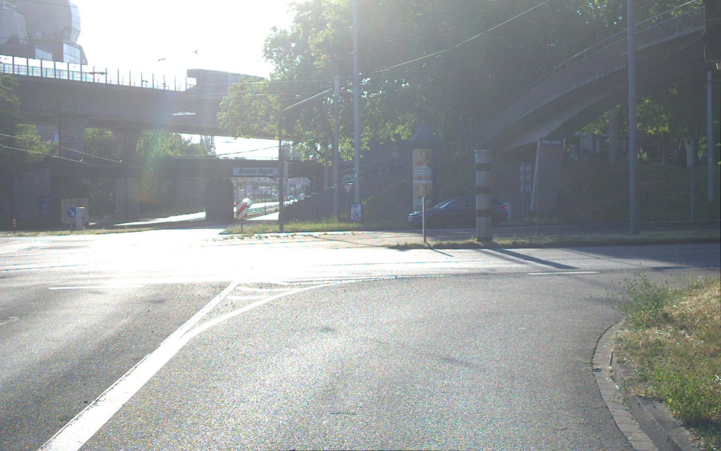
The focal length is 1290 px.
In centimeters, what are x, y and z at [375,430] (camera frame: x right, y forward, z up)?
(11, 835, -135)

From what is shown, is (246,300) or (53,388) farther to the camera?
(246,300)

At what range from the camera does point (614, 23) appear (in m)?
78.8

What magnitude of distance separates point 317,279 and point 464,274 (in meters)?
2.98

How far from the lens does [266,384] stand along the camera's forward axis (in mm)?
10407

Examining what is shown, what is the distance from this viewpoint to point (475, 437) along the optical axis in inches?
323

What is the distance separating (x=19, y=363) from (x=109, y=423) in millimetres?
3235

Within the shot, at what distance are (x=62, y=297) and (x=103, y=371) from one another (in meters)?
8.04

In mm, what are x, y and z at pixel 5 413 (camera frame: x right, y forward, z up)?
(-2456, 8962, -1331)

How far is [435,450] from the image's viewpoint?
25.6ft

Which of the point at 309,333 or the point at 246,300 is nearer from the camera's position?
the point at 309,333

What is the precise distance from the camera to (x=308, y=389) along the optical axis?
33.4 ft

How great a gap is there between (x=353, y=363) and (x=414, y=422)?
2.81m

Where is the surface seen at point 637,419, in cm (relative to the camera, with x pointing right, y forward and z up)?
(192, 888, -136)

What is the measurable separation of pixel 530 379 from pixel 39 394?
4006mm

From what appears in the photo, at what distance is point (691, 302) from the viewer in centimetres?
1621

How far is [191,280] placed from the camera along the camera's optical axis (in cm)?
2212

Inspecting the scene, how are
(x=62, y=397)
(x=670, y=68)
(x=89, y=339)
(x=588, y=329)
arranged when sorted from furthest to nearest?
(x=670, y=68)
(x=588, y=329)
(x=89, y=339)
(x=62, y=397)

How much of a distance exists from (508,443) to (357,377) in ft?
9.85

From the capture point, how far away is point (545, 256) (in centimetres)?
2904

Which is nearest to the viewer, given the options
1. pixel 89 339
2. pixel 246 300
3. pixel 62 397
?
pixel 62 397

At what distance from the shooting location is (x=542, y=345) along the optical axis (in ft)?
43.1

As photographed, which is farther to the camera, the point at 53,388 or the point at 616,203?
the point at 616,203
